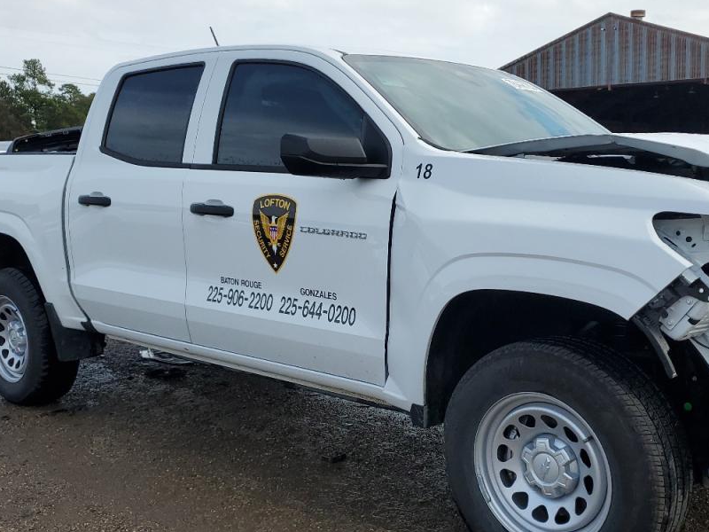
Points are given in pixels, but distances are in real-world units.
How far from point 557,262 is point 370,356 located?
96 centimetres

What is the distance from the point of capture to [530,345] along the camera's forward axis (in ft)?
10.5

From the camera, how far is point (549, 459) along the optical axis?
3175mm

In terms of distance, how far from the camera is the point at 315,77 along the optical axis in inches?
160

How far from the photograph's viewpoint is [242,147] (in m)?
4.29

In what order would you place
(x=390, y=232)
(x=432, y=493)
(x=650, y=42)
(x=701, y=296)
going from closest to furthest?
1. (x=701, y=296)
2. (x=390, y=232)
3. (x=432, y=493)
4. (x=650, y=42)

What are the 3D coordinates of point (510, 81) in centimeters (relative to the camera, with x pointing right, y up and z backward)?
(81, 96, -473)

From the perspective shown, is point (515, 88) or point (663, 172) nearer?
point (663, 172)

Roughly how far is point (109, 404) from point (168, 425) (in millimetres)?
664

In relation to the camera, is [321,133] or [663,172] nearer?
[663,172]

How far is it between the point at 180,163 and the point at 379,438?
73.0 inches

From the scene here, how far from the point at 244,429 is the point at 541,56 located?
79.1 ft

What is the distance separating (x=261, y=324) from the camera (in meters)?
4.04

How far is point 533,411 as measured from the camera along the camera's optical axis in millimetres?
3205

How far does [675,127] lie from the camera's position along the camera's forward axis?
3221 centimetres

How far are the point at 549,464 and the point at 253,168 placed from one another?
1.91 m

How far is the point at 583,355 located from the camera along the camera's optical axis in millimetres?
3061

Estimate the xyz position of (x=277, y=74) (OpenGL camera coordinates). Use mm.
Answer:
(-346, 871, -4235)

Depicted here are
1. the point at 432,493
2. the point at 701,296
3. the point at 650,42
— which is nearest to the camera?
the point at 701,296

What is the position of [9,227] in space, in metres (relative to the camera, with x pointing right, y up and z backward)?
(-2.05, 0.22, -5.56)

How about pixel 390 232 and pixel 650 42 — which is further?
pixel 650 42

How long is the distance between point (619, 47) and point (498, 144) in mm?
23664

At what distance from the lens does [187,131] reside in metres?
4.55
